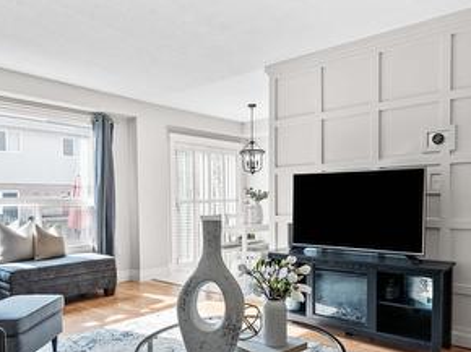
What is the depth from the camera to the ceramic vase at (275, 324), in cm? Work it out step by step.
Edge pixels: (274, 300), (275, 348)
Real size parallel to the image plane ≈ 22.1 cm
Size in the image = sqrt((275 - 274)^2 + (348 - 300)^2) = 48 px
Focal length ≈ 400 px
Depth = focal length * real size / size in the image = 400 * 22.1 / 48 = 184.2 cm
